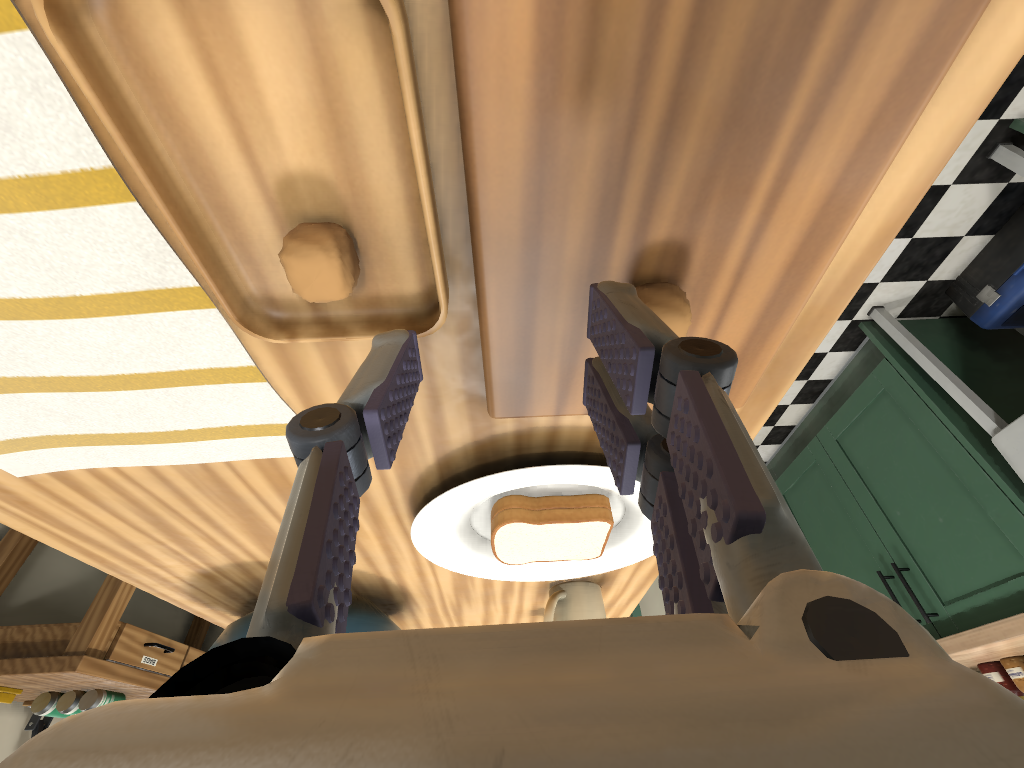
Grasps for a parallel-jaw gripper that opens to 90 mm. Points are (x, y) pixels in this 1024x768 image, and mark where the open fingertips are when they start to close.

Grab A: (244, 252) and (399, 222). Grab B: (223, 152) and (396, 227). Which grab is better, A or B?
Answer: A

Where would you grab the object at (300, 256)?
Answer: [[272, 249], [382, 252]]

